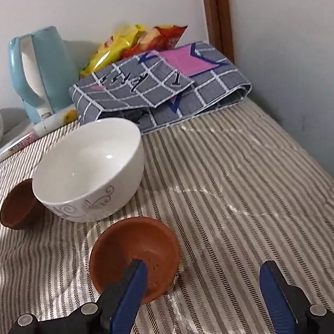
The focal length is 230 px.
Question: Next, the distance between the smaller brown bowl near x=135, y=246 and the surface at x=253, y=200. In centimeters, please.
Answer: 11.7 cm

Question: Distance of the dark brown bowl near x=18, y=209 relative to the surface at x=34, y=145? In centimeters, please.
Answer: 19.3 cm

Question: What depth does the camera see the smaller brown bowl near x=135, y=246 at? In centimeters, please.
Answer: 17.8 cm

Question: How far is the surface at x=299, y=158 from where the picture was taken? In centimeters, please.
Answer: 23.4 cm

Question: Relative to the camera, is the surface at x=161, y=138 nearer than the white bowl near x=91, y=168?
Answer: no

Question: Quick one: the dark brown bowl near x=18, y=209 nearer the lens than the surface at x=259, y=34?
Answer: yes

